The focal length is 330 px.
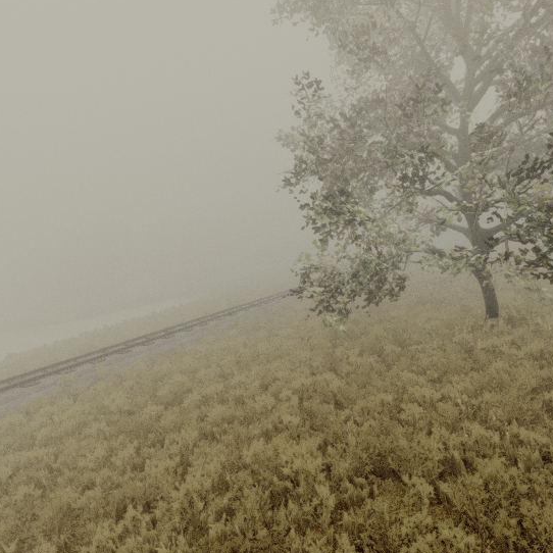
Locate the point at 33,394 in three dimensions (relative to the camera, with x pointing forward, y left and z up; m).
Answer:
(12.11, 8.69, -4.23)

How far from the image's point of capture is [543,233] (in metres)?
6.84

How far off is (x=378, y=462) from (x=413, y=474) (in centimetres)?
69

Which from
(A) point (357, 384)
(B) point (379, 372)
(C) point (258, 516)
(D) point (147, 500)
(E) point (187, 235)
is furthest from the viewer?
(E) point (187, 235)

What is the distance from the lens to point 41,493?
20.5 ft

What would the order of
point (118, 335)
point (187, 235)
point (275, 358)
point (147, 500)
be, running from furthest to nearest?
point (187, 235), point (118, 335), point (275, 358), point (147, 500)

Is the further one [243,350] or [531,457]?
[243,350]

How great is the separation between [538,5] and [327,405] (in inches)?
462

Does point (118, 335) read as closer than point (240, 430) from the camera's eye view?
No

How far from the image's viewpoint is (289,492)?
17.7 ft

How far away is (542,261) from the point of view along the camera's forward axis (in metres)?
7.12

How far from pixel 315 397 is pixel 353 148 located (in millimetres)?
7426

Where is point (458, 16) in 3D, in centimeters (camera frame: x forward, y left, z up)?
(1011, -583, 828)

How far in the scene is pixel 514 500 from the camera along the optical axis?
4.07 m

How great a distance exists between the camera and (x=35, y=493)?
20.4 feet

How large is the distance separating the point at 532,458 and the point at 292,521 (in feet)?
11.9

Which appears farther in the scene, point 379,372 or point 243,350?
point 243,350

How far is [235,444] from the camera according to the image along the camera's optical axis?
654cm

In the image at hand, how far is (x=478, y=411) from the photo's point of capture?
6.37 metres

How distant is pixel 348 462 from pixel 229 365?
698 cm

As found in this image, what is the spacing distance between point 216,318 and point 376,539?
1749 centimetres

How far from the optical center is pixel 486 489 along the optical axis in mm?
4404
